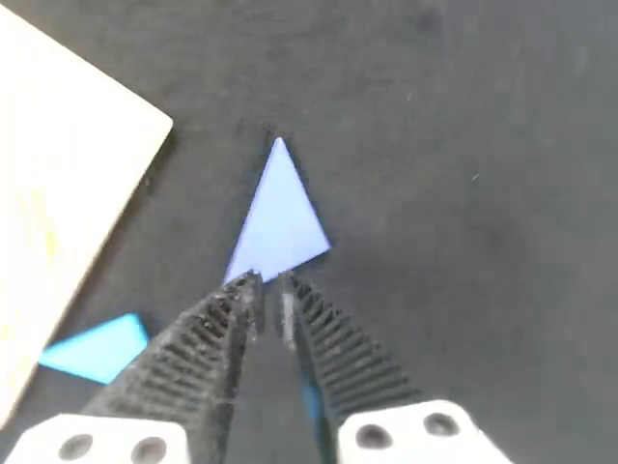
Between pixel (372, 439) and pixel (425, 88), which is further from where the shot was taken? pixel (425, 88)
the depth at the dark blue triangle at (281, 217), in metres? 0.175
Could you work out the distance between the dark blue triangle at (281, 217) and pixel (326, 176), in metres? 0.026
